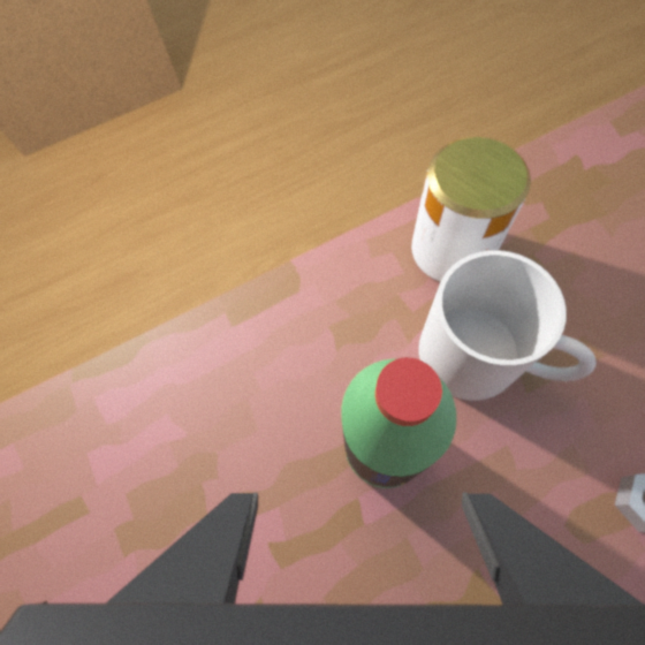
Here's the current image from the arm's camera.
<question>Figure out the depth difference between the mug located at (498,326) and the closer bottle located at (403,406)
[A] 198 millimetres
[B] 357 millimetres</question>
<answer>A</answer>
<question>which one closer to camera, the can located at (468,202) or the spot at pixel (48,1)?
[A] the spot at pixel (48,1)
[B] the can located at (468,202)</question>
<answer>B</answer>
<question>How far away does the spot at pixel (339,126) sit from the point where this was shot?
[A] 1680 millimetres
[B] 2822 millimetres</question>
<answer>A</answer>
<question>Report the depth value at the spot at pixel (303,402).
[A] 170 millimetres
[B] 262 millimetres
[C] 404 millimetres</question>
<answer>C</answer>
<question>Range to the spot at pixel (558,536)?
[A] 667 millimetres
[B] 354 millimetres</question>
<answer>B</answer>
